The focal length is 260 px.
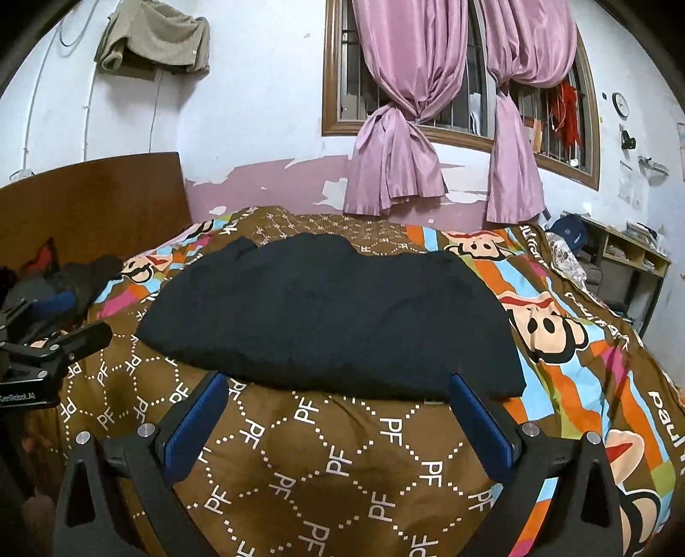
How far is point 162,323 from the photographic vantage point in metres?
0.303

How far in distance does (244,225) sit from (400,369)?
0.916 metres

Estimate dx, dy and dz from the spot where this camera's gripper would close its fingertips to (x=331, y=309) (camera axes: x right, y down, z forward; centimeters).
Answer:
(-0.9, -2.4, 16.2)

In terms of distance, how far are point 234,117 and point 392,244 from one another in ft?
3.814

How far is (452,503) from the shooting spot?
18.7 cm

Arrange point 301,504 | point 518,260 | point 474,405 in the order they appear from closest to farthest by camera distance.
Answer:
1. point 474,405
2. point 301,504
3. point 518,260

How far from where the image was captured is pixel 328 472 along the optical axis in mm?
232

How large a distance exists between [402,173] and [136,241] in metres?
1.261

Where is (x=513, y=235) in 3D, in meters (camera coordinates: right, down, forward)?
(0.824, -0.295, 1.019)

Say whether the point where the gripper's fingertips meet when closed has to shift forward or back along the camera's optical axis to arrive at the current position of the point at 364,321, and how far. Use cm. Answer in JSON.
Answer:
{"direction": "forward", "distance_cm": 15.3}

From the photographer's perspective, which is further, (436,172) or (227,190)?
(227,190)

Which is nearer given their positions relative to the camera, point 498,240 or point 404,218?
point 498,240

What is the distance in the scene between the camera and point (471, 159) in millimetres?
1064

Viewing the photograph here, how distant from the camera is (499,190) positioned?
1050 millimetres

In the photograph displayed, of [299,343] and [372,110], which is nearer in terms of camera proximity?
[299,343]

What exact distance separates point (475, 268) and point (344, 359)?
0.735 meters

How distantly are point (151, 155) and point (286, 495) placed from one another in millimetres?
1455

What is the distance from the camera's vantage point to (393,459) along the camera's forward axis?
0.782 ft

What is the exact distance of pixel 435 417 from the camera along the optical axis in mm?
266

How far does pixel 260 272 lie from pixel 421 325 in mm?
214

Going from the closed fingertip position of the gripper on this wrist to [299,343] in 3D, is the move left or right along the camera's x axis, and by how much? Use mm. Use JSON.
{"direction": "left", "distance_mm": 41}

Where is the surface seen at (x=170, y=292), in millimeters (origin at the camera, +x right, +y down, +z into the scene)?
(-248, -8, 332)

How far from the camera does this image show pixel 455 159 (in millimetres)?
1080

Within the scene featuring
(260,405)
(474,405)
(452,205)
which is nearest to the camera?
(474,405)

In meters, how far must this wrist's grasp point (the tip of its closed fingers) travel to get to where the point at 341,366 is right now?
0.137

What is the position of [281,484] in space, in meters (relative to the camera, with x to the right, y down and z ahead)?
(-0.059, 0.193, 0.218)

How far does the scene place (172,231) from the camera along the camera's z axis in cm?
119.6
